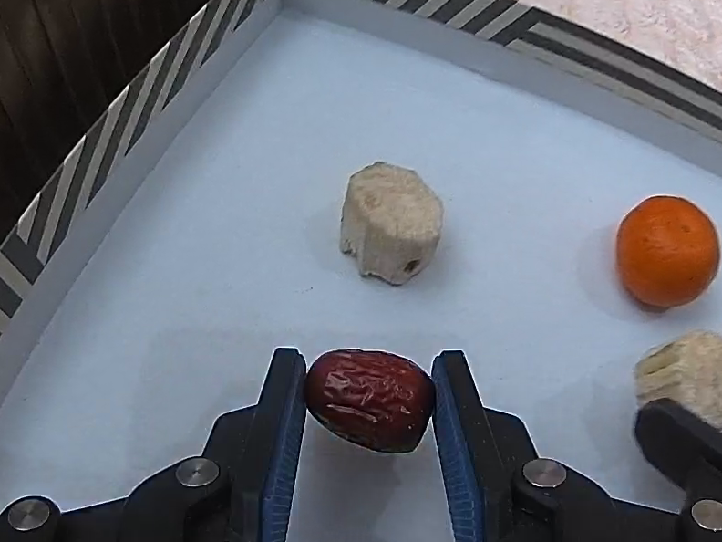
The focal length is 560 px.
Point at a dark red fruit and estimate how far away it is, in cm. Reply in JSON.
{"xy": [375, 399], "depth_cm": 11.0}
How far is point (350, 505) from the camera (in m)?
0.128
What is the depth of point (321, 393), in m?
0.113
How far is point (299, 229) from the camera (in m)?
0.167
